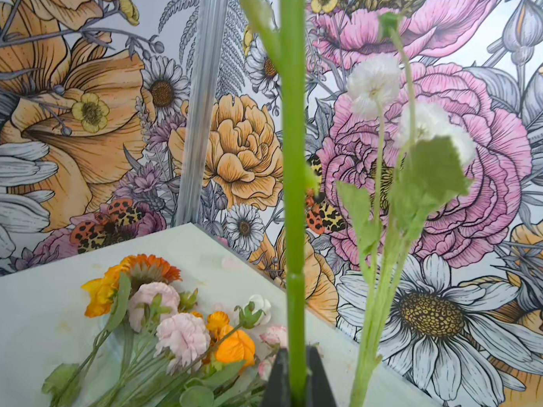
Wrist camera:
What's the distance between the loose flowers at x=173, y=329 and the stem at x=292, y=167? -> A straight line from the loose flowers at x=173, y=329 to the stem at x=292, y=167 would be 39 centimetres long.
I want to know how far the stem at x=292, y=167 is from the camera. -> The camera is separated from the stem at x=292, y=167 by 6 centimetres.
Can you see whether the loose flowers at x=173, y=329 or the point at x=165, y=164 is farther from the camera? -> From the camera's viewpoint, the farther of the loose flowers at x=173, y=329 and the point at x=165, y=164 is the point at x=165, y=164.
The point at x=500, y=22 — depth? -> The z-distance from the camera to the point at x=500, y=22 is 34 centimetres.
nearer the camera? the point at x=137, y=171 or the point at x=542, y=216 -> Between the point at x=542, y=216 and the point at x=137, y=171, the nearer to the camera turns out to be the point at x=542, y=216.
